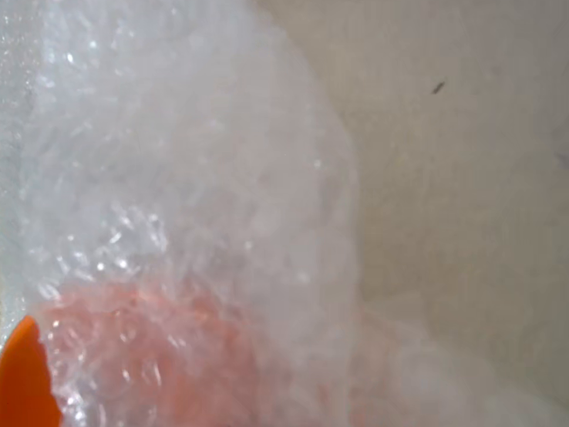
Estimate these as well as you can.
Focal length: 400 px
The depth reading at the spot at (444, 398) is 11 cm.
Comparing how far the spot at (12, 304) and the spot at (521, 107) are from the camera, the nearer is the spot at (521, 107).
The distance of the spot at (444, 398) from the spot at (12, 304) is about 27 cm.
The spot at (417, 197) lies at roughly 11 cm from the camera.
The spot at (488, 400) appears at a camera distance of 11 cm.
